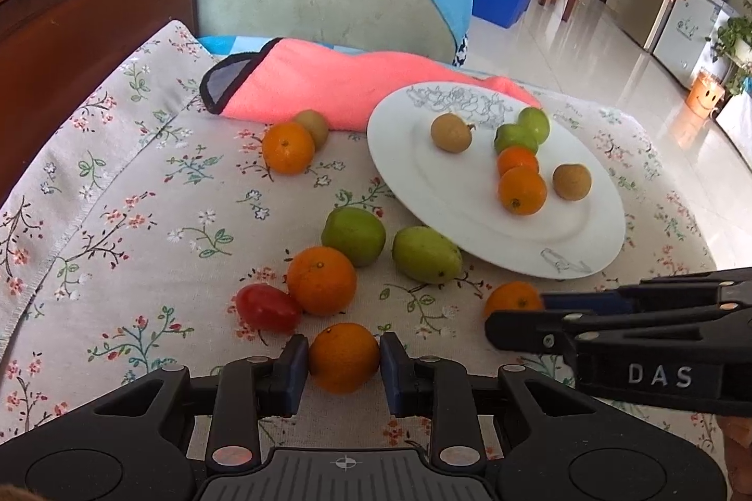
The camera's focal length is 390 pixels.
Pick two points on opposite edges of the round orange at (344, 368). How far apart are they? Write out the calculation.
Real size ≈ 2.8 cm
Edge pixels: (344, 322), (344, 394)
Size in pixels = 394 - 322 = 72 px
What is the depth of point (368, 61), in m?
0.311
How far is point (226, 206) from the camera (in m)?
0.223
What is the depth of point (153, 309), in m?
0.179
